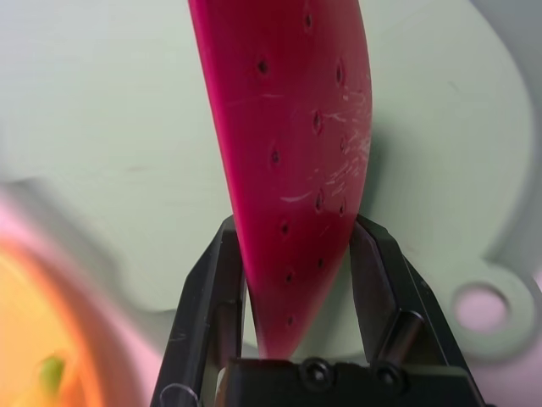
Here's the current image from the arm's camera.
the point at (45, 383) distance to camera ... 152 mm
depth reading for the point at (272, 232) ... 82 mm
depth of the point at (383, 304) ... 87 mm
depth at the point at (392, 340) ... 84 mm
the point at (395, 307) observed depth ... 80 mm
